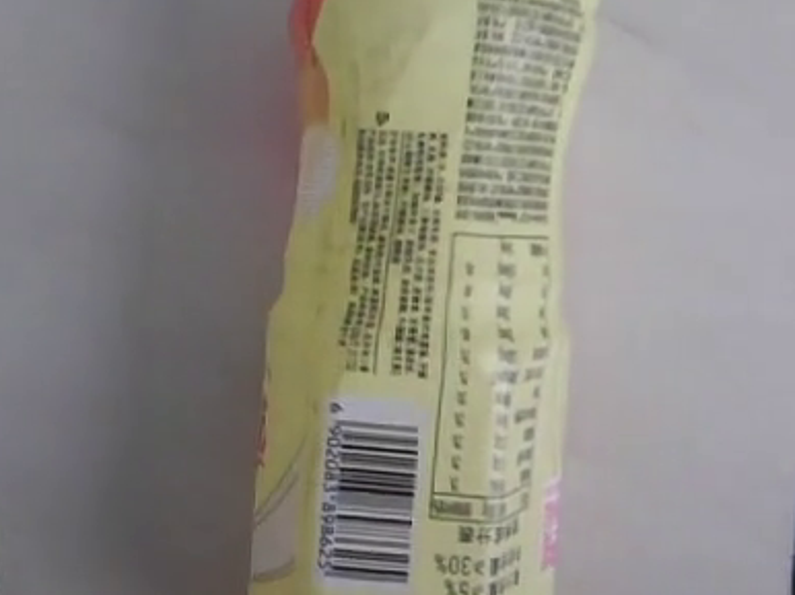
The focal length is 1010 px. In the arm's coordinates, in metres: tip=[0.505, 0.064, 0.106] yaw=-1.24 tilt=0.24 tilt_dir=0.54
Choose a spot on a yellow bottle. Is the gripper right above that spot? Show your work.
Yellow bottle: at (406, 519)
Spot straight below the gripper: (403, 394)
Error right in the image ≈ 0.001 m
Error up in the image ≈ -0.024 m
Image right, in the arm's axes = (cos(yaw), sin(yaw)) = (cos(-1.24), sin(-1.24)) = (0.325, -0.946)
Image up, in the arm's axes = (-sin(yaw), cos(yaw)) = (0.946, 0.325)
Move = error right × image right + error up × image up = 0.001 × (0.325, -0.946) + (-0.024) × (0.946, 0.325) = (-0.022, -0.009) m
New position = tip + move = (0.505, 0.064) + (-0.022, -0.009) = (0.483, 0.055) m
Distance to move = √((-0.022)² + (-0.009)²) = 0.024 m
Lined up (within 0.02 m)? 0.024 ≥ 0.02, so no
